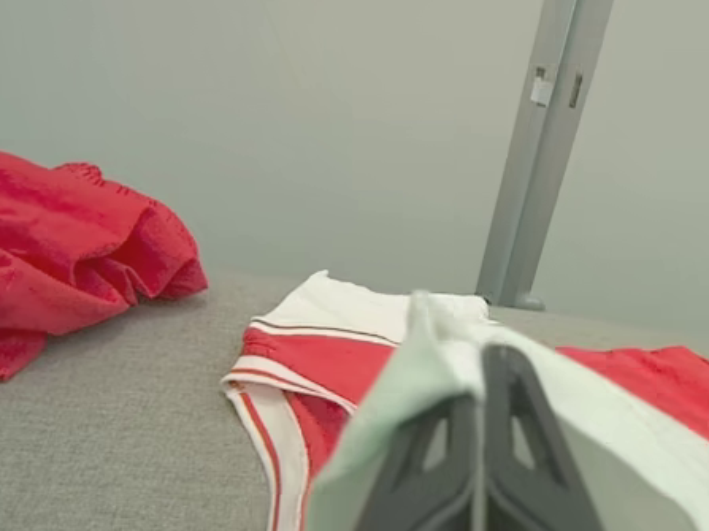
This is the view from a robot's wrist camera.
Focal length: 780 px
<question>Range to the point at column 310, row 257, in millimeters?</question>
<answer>Around 865mm.</answer>
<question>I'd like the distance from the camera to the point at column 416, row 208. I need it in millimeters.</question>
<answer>Estimated at 855mm.</answer>
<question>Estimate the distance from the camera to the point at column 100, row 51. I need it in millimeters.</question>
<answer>About 778mm.</answer>
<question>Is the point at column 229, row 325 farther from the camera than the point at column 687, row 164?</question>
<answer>Nope.</answer>
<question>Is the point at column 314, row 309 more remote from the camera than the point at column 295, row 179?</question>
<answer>Nope.</answer>
